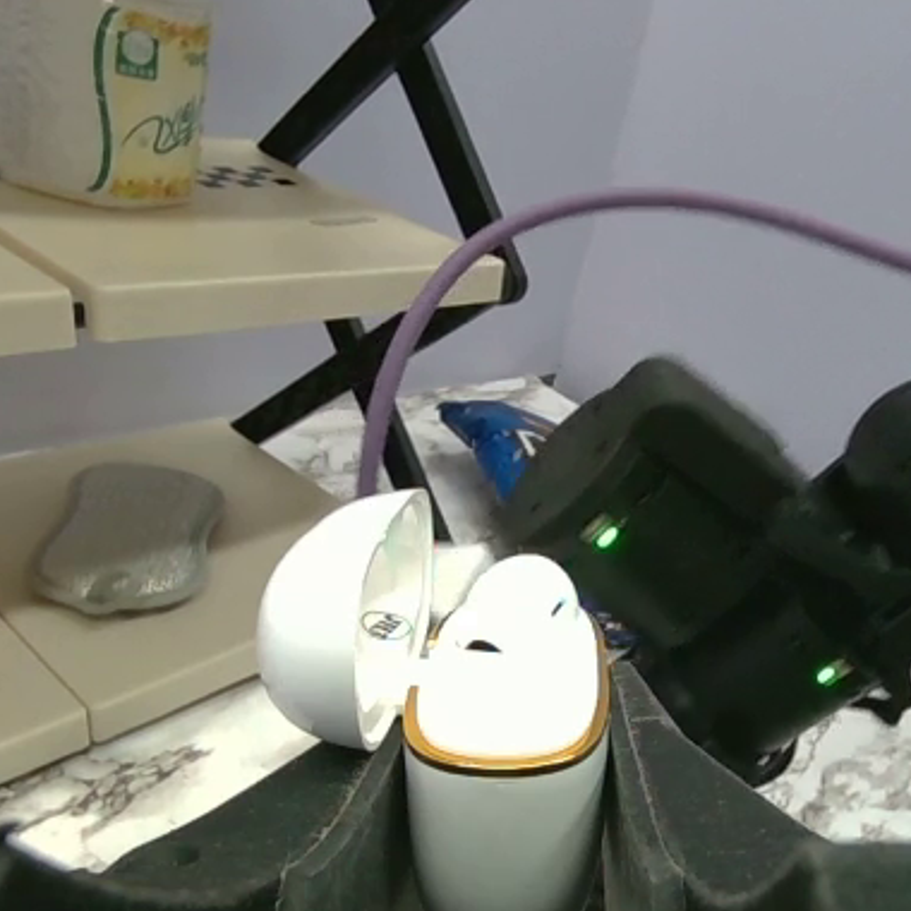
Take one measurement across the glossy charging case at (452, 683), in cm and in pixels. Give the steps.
Real size ≈ 5.0 cm
Edge pixels: (331, 516), (593, 877)
Apparent size = √((593 − 331)² + (877 − 516)²) = 446 px
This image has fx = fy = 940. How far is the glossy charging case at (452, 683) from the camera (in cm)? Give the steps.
Distance = focal length × real size / apparent size = 940 × 5.0 / 446 = 10.5 cm
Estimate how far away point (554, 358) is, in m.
1.05
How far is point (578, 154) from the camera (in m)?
0.91
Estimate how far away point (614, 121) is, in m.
0.92
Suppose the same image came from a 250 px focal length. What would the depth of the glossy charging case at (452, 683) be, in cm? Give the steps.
Distance = focal length × real size / apparent size = 250 × 5.0 / 446 = 2.8 cm
